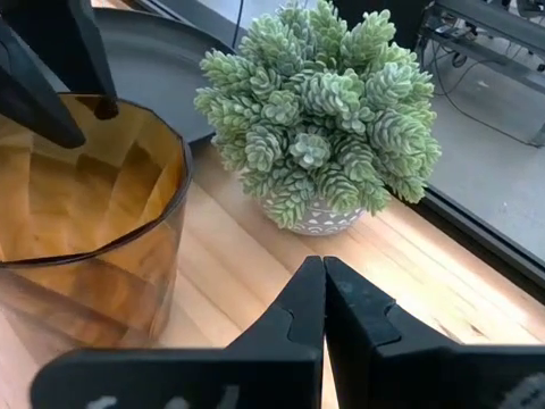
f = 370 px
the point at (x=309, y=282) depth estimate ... 8.5 cm
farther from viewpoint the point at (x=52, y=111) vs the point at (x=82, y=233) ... the point at (x=82, y=233)
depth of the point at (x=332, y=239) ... 28.0 cm
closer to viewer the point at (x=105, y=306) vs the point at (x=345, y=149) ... the point at (x=105, y=306)
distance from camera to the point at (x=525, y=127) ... 219.2 cm
